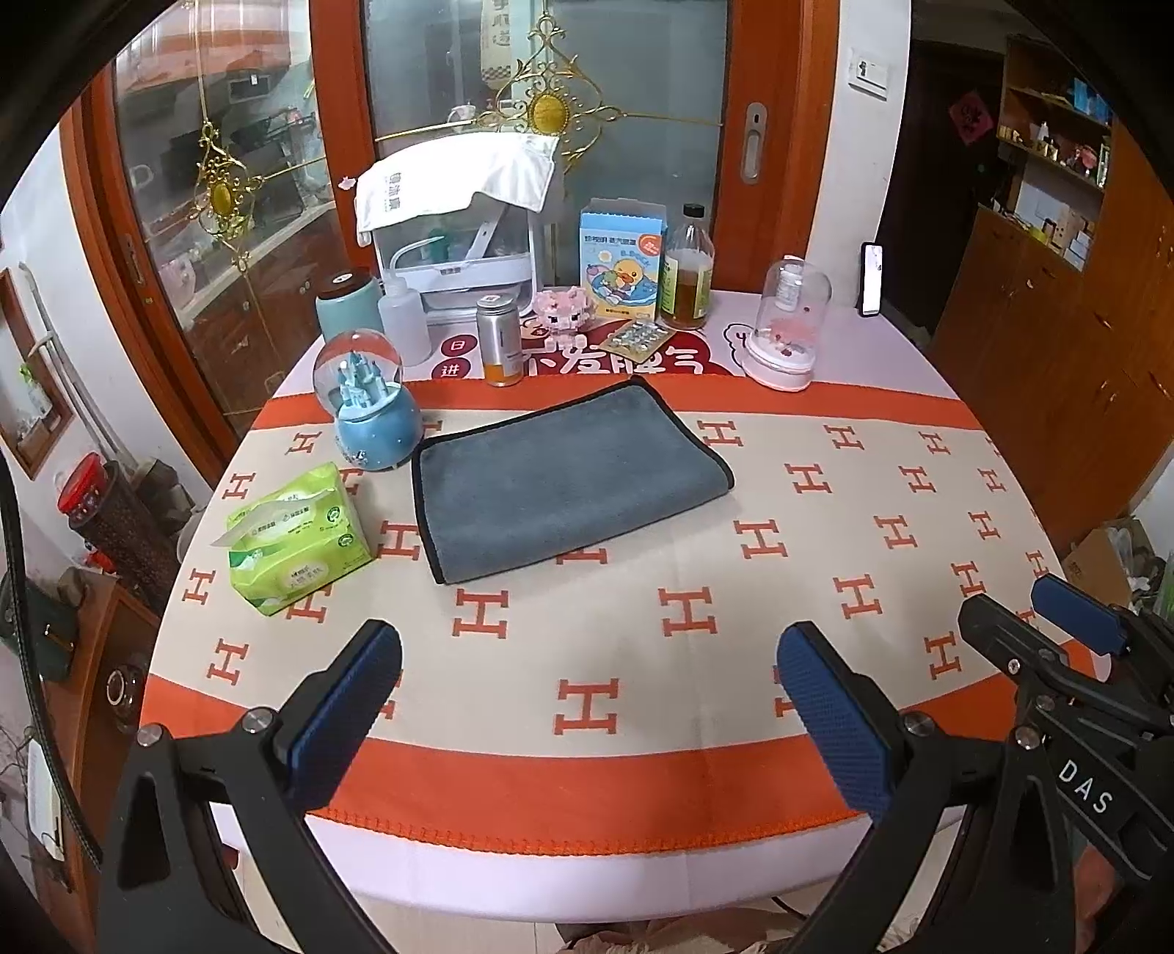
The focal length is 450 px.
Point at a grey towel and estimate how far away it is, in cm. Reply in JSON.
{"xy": [532, 488], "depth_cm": 44.1}
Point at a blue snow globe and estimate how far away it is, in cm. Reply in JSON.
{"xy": [368, 402], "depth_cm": 42.9}
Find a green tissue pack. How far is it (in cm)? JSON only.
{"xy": [295, 541], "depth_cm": 34.0}
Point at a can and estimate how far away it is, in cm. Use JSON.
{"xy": [499, 323], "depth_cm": 50.5}
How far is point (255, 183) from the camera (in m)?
0.569
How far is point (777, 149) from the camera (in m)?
0.570
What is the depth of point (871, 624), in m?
0.351
